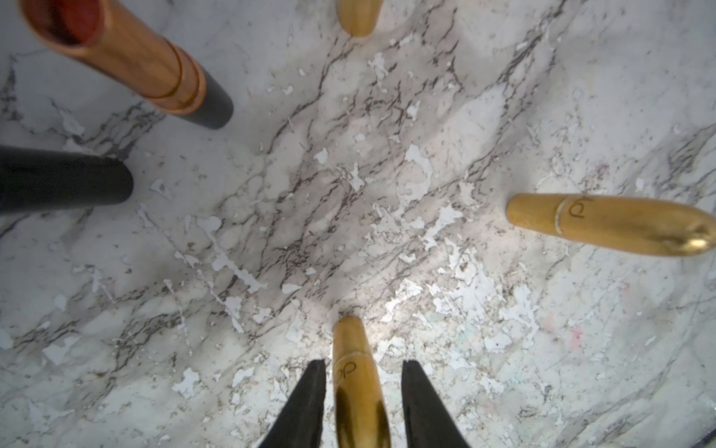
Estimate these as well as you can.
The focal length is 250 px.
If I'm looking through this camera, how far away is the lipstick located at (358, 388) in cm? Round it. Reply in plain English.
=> 9 cm or so.
